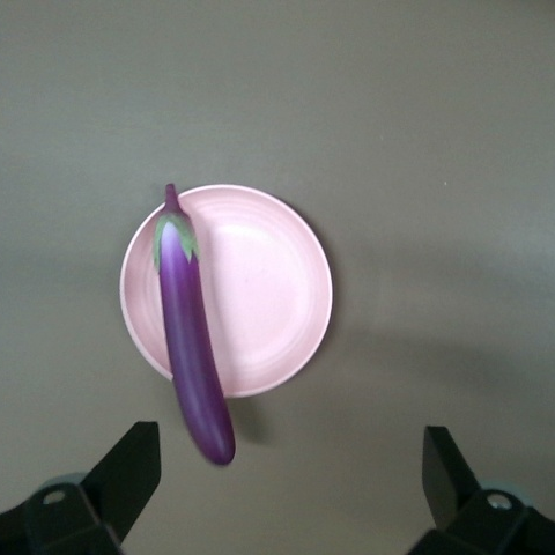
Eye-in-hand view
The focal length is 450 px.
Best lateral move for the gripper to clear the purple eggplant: right.
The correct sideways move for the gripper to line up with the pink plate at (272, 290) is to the left.
